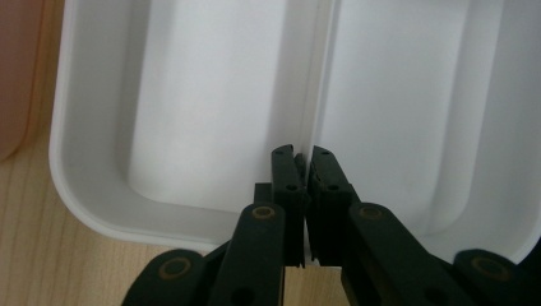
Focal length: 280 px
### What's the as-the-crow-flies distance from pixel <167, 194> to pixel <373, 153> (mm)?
80

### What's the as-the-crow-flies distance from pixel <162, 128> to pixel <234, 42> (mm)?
49

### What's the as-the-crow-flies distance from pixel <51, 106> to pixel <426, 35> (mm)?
159

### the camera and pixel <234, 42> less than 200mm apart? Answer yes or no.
yes

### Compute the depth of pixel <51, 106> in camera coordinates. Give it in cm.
11.8

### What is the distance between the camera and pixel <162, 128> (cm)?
10.1

